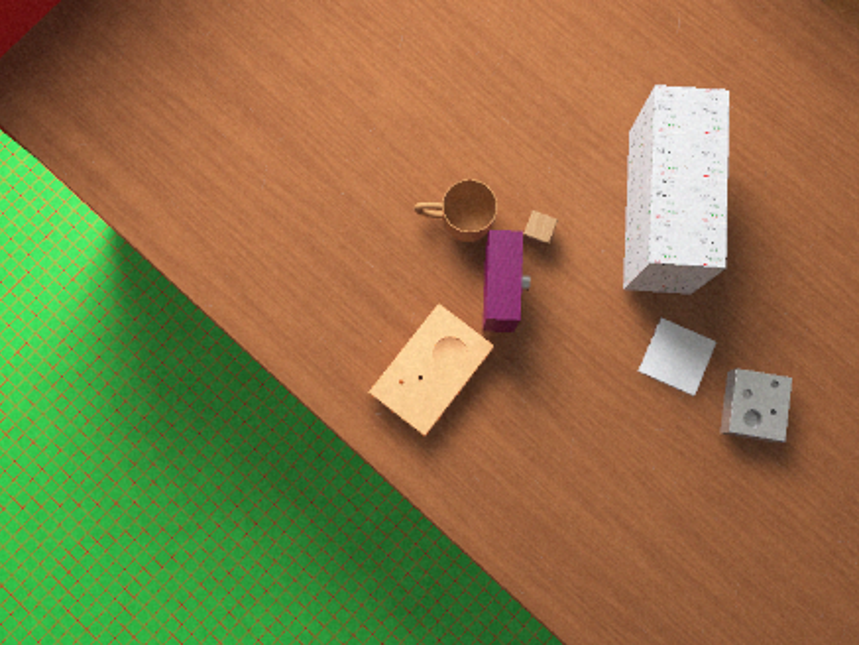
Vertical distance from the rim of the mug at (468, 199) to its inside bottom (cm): 5.8
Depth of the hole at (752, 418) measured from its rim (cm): 1.7
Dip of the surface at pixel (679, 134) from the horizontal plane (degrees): 0
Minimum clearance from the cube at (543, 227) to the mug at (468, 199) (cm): 4.5
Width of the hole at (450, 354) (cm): 4.8
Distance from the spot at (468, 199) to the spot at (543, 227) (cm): 11.7
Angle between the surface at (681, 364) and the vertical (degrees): 90
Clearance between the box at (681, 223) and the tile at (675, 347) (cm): 3.8
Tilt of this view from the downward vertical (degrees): 11
